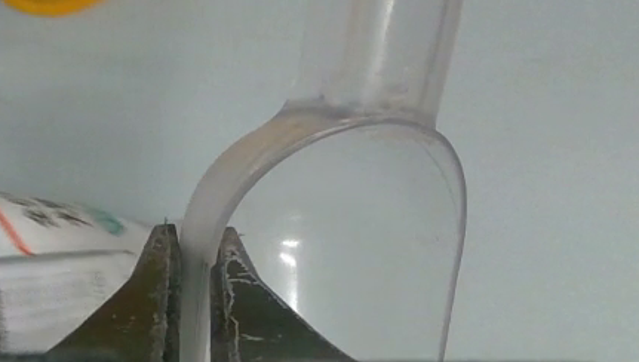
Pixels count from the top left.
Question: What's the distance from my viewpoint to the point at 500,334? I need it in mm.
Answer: 303 mm

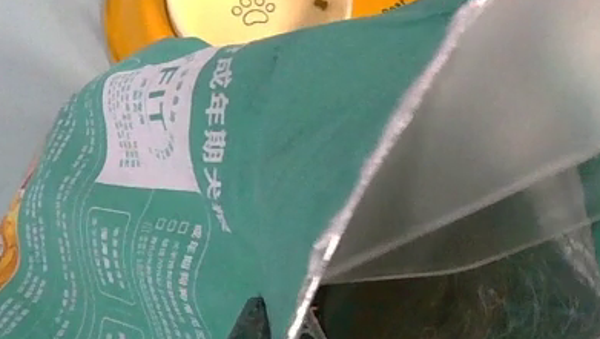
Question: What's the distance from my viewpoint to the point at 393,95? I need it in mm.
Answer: 107 mm

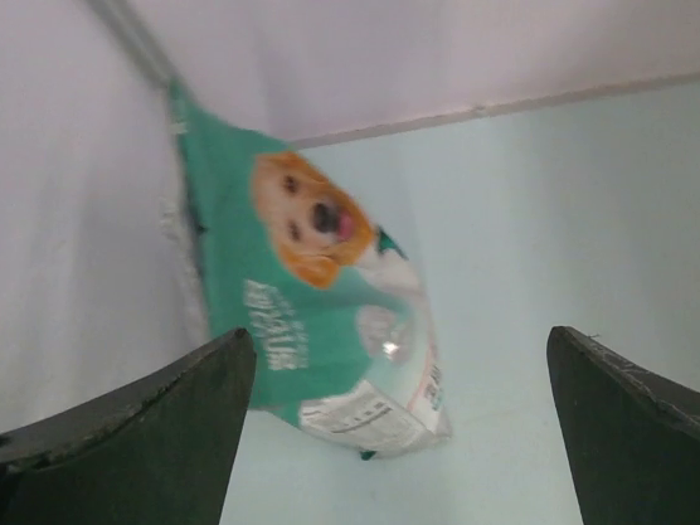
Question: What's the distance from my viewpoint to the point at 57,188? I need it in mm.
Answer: 506 mm

